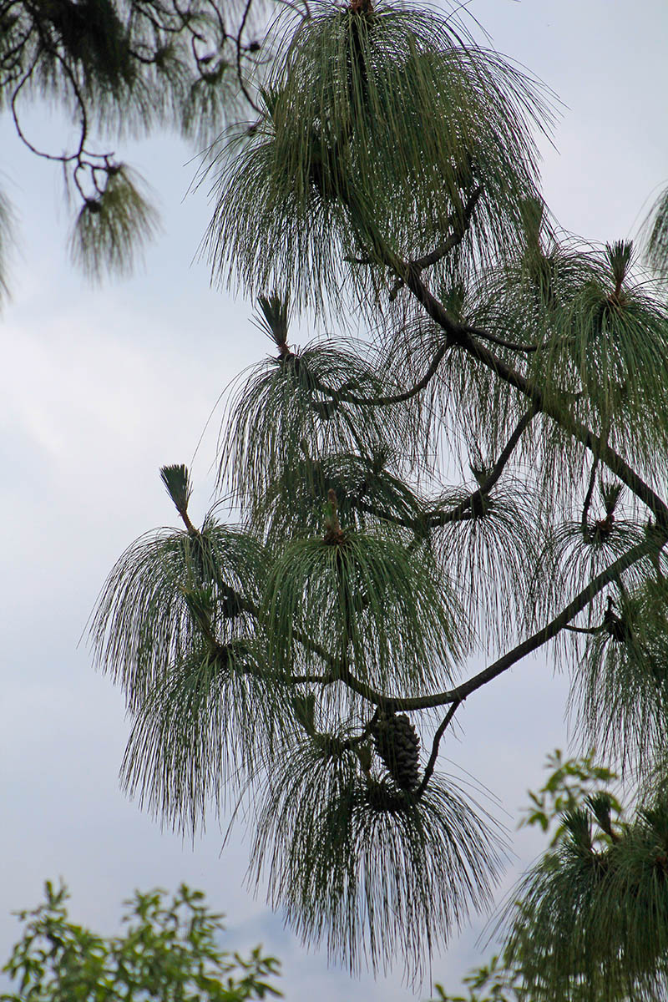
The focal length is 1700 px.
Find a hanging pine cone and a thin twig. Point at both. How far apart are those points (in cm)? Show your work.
Hanging pine cone: at (398, 750), depth ≈ 265.8 cm
Thin twig: at (436, 748), depth ≈ 262.8 cm
Gap across the image ≈ 5.7 cm
Depth gap = 265.8 - 262.8 = 3.0 cm
Straight-line distance = √(gap across the image² + depth gap²) = √(5.7² + 3.0²) = 6.4 cm
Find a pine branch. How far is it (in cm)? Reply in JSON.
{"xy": [488, 481], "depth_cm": 282.5}
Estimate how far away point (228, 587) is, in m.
2.64
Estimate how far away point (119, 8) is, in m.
3.12
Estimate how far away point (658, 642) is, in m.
2.81
